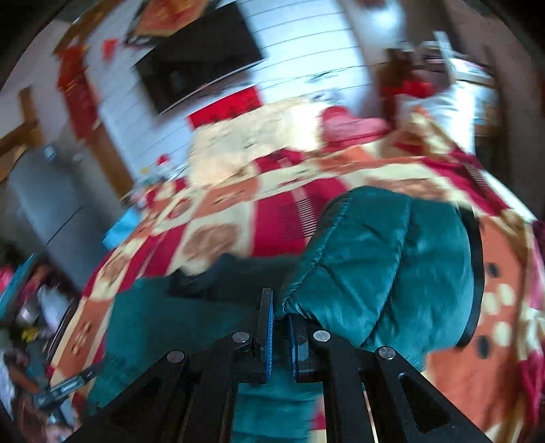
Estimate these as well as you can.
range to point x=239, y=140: 98 centimeters
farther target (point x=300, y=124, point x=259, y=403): Point x=300, y=124
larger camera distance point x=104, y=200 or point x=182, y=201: Point x=104, y=200
